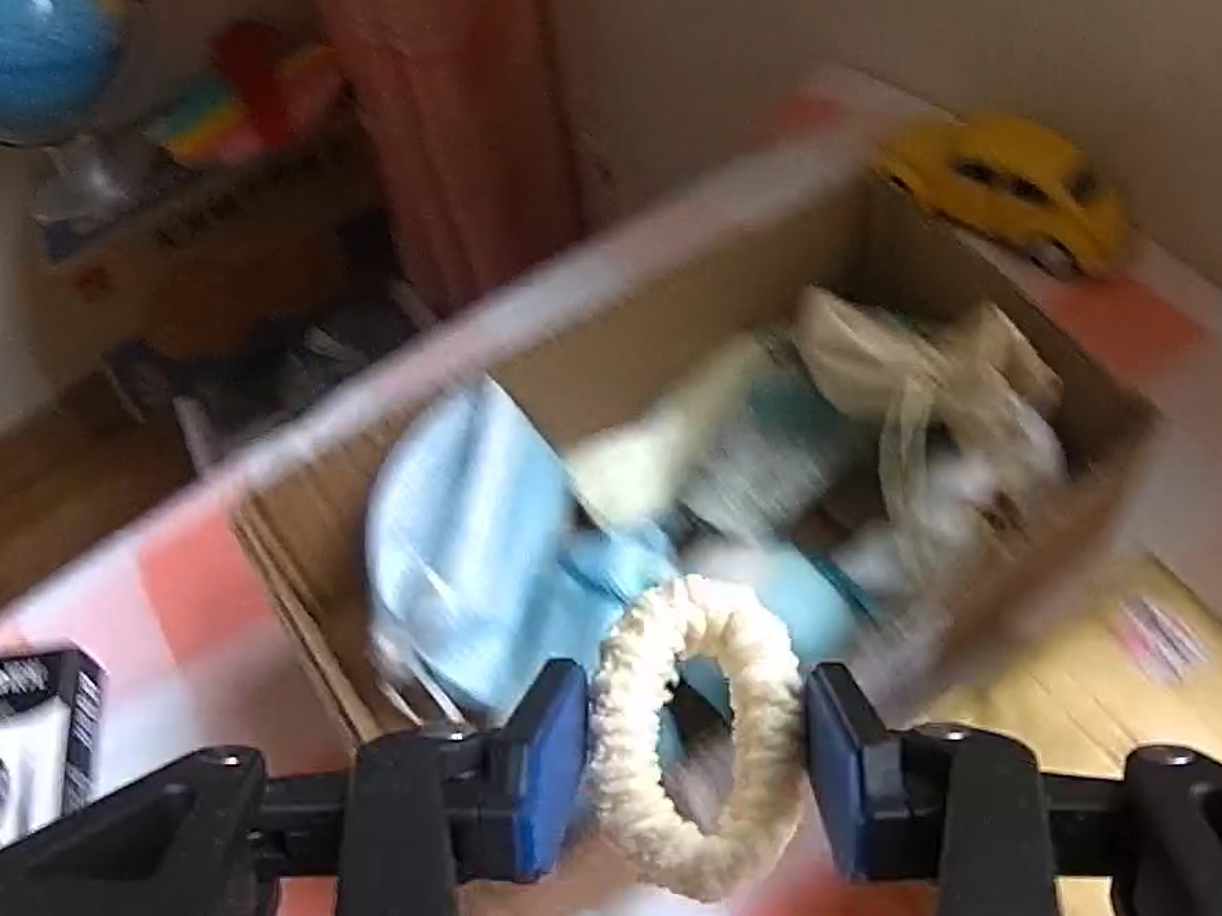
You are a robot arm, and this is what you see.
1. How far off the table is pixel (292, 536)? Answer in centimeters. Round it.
5 centimetres
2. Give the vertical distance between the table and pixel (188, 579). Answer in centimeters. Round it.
0 centimetres
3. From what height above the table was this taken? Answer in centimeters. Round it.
28 centimetres
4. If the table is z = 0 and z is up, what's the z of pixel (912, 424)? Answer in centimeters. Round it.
6 centimetres
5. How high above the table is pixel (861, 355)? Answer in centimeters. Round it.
7 centimetres
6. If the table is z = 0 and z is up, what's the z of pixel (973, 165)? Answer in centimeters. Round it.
3 centimetres
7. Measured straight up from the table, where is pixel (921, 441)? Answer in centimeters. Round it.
5 centimetres
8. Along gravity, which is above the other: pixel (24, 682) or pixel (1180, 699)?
Pixel (1180, 699)
